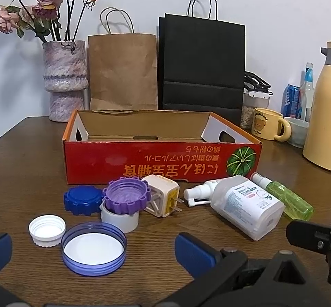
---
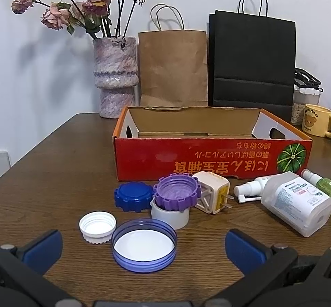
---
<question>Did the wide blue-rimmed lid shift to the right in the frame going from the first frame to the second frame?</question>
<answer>yes</answer>
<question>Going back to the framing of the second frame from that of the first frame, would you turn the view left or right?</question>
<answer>left</answer>
